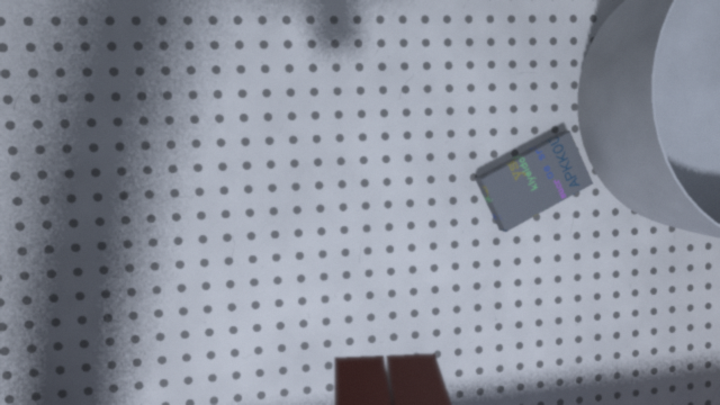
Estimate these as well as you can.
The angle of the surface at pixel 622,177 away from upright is 3 degrees.
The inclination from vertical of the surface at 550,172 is 90 degrees.
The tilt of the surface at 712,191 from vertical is 90 degrees.
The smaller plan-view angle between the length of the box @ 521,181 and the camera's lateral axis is 27 degrees.
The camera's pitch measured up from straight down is 10 degrees.
